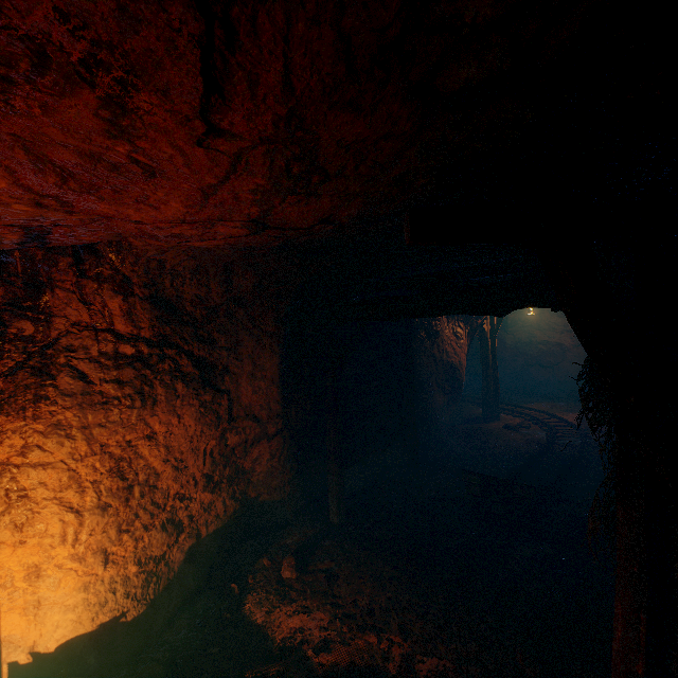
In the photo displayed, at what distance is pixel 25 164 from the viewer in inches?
68.6

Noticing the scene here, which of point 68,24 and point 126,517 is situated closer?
point 68,24

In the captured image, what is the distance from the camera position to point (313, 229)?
8.96 ft

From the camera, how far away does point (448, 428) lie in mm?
11188

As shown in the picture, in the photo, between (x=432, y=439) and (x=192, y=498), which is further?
(x=432, y=439)

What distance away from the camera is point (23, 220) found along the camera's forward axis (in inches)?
96.9

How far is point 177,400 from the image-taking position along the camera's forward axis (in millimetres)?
4547

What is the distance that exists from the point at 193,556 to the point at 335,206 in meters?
5.13

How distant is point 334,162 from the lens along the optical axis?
5.84 feet

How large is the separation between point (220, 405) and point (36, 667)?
314 centimetres

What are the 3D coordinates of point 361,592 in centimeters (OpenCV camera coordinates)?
(31, 348, 465)

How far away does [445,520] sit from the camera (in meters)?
6.05

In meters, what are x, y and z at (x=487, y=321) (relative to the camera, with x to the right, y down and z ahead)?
(5.16, -0.61, 11.74)

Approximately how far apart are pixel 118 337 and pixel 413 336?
697cm

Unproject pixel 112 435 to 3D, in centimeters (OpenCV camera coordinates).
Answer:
(-267, 114, 400)

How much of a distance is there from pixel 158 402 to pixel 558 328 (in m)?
15.5

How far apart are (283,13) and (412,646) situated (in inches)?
212

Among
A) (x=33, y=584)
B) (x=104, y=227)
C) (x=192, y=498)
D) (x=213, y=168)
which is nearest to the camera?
(x=213, y=168)

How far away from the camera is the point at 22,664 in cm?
345

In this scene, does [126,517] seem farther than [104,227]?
Yes

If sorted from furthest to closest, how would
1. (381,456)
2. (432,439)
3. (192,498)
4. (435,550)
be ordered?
1. (432,439)
2. (381,456)
3. (435,550)
4. (192,498)

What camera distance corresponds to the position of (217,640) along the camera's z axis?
12.9 feet

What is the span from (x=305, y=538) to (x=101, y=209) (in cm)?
574
